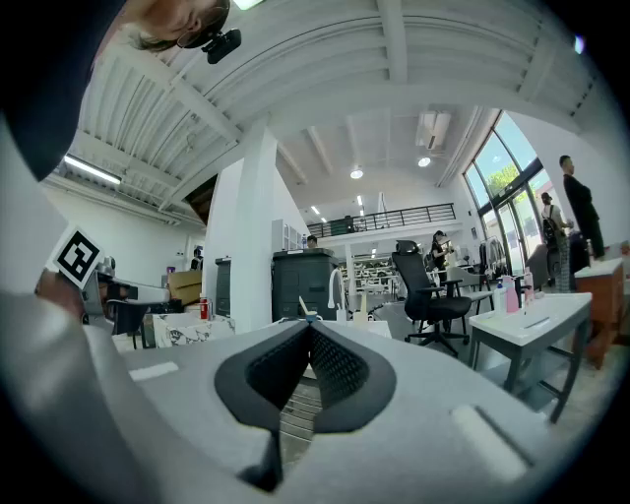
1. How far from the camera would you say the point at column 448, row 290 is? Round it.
1.2m
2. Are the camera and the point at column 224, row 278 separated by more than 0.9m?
yes
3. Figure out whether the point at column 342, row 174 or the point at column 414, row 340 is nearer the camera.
the point at column 414, row 340
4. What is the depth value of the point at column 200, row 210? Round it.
2.6m
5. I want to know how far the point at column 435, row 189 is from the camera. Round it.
4.9m
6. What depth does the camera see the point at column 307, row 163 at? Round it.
5.9m
